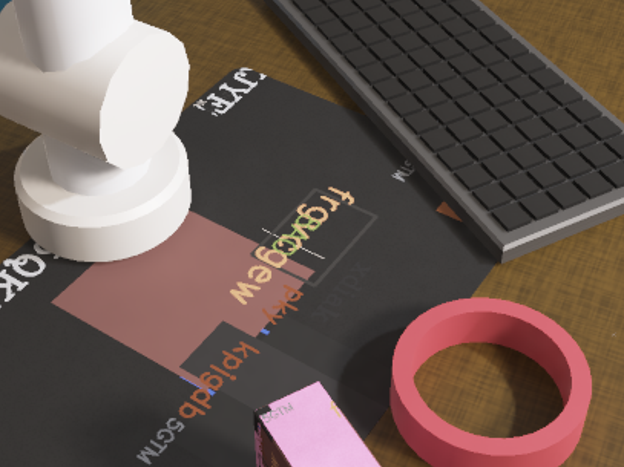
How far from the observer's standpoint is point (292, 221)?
647mm

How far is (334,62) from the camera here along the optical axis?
73.5cm

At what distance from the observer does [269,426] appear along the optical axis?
0.455 metres

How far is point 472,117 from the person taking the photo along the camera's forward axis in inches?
27.12

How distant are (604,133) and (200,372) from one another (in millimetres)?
290

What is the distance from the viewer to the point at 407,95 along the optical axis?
2.311 feet

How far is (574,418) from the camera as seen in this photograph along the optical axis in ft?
1.707

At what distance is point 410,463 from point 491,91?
0.274m

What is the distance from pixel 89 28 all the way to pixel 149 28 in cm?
4.0

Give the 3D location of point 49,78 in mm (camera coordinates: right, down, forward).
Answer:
(-132, -78, 553)

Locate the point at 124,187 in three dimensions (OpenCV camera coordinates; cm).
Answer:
(-10.4, -2.6, 61.5)

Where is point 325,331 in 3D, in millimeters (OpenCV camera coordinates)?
(7, 51, 588)

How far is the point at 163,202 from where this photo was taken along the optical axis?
61.3 centimetres

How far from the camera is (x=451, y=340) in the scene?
57.8 centimetres

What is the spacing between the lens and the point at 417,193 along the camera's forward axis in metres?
0.664
